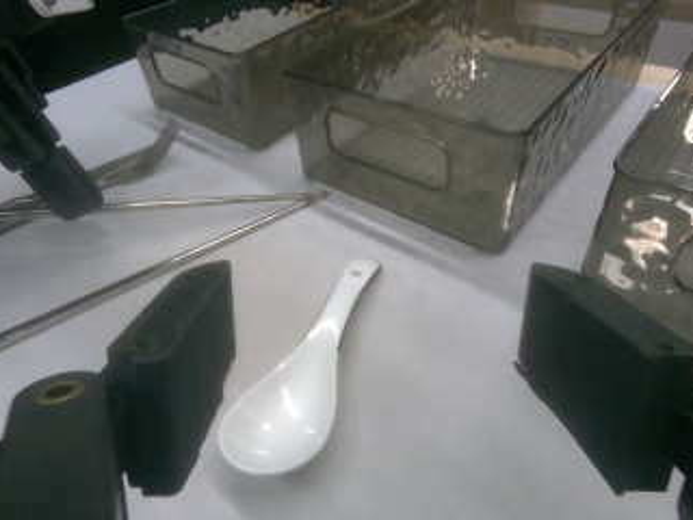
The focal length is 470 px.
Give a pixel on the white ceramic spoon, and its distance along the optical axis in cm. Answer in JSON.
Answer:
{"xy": [293, 391], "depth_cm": 20.6}

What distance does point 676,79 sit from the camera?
238mm

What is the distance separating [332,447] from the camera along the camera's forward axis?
0.20 m

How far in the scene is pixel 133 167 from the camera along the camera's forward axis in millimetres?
358

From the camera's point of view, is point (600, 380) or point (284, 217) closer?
point (600, 380)

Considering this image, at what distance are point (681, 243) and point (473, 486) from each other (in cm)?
12.5

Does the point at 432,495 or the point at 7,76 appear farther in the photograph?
the point at 7,76

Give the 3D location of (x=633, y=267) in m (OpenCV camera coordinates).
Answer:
(0.125, 0.003, 0.208)

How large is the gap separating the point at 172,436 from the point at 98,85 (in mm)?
518

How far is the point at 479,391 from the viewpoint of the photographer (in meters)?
0.21

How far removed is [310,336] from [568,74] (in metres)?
0.35

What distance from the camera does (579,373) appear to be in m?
0.08

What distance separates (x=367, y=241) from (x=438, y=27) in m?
0.23

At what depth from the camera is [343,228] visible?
0.29m

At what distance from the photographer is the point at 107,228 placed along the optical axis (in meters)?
0.31

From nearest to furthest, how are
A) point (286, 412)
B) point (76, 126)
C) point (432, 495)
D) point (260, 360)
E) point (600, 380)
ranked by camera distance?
point (600, 380)
point (432, 495)
point (286, 412)
point (260, 360)
point (76, 126)

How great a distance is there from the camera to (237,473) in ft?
0.62

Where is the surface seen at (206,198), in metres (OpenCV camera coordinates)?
(-0.096, -0.042, 0.321)
